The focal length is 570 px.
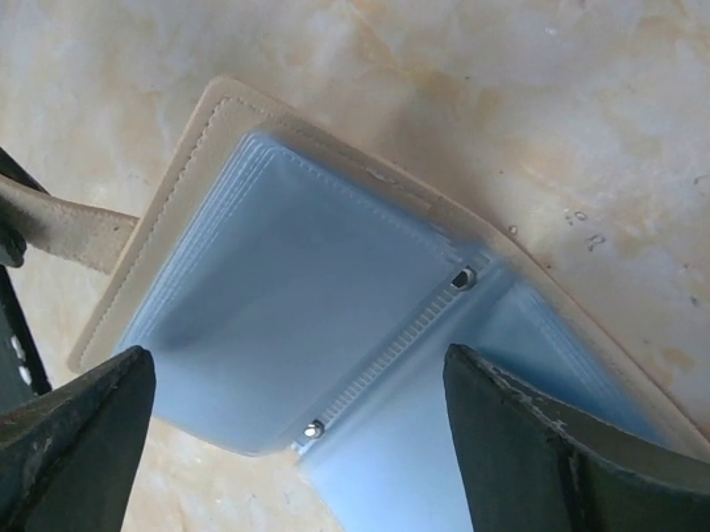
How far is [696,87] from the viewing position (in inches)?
4.79

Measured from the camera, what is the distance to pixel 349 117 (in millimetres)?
168

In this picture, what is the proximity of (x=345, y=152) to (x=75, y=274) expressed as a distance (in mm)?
196

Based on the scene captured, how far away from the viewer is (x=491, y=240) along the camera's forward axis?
148 mm

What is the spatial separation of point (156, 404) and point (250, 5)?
129mm

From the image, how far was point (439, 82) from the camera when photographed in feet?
0.499

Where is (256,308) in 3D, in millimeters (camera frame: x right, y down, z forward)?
(-24, 10, 135)

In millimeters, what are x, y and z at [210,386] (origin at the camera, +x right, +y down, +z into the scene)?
(-38, 32, 148)

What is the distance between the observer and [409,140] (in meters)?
0.158

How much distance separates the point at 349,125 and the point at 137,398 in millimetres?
96

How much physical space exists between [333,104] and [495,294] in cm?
7.5

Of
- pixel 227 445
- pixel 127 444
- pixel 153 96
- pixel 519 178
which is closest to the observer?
pixel 127 444

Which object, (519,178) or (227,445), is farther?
(227,445)

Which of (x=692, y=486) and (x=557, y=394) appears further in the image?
(x=557, y=394)

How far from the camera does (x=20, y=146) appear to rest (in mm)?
280

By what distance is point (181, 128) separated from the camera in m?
0.209

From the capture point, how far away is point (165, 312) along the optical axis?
0.133 metres

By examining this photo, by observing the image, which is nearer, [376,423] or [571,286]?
[571,286]

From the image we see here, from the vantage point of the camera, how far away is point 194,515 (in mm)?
230

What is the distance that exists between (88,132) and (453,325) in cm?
19.0

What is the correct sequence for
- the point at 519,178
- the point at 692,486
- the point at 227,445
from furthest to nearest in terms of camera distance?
the point at 227,445
the point at 519,178
the point at 692,486

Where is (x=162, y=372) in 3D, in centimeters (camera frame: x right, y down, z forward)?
(-5.0, 2.7, 14.3)

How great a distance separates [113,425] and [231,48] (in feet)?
0.439
